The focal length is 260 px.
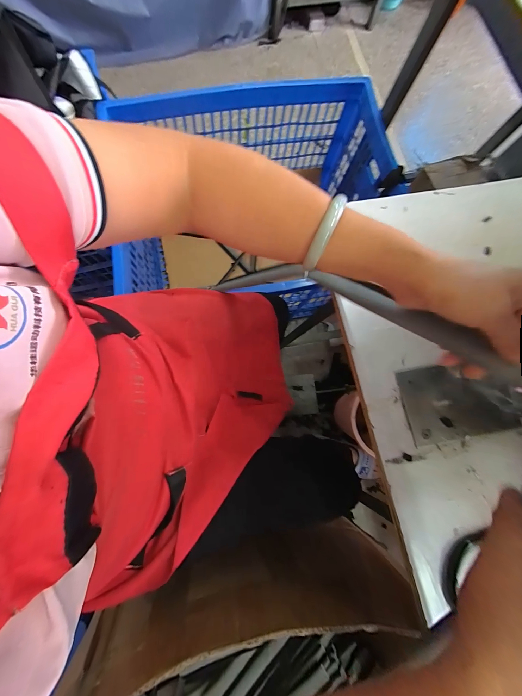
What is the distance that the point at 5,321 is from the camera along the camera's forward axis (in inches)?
5.92

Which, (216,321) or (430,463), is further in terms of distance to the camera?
(216,321)

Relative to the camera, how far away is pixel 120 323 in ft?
1.26

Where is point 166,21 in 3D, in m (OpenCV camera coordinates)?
(-0.442, -1.502, 1.117)

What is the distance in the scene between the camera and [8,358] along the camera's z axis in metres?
0.15

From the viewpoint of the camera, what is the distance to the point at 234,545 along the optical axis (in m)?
0.49

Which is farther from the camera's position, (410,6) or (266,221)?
(410,6)

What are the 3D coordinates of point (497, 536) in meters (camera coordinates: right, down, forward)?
(0.178, 0.143, 0.210)

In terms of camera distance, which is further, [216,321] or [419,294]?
[216,321]

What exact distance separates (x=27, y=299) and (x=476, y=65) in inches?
88.83

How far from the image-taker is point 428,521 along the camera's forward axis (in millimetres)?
312

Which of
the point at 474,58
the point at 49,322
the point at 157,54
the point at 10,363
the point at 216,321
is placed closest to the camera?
the point at 10,363

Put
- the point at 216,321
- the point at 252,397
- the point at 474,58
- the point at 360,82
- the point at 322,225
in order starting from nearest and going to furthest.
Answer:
the point at 322,225 → the point at 216,321 → the point at 252,397 → the point at 360,82 → the point at 474,58

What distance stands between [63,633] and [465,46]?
2.46 meters

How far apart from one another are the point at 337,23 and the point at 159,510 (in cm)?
231.7

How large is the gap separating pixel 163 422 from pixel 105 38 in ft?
5.80

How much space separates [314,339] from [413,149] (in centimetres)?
121.1

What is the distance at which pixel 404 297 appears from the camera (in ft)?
0.77

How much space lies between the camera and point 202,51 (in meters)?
1.24

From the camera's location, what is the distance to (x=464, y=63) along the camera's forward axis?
137.7 cm

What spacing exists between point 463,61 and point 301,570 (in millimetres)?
2313

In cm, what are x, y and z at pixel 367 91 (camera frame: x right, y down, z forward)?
(31.9, -78.0, 78.2)

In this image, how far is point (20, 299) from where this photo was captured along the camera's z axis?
159 mm
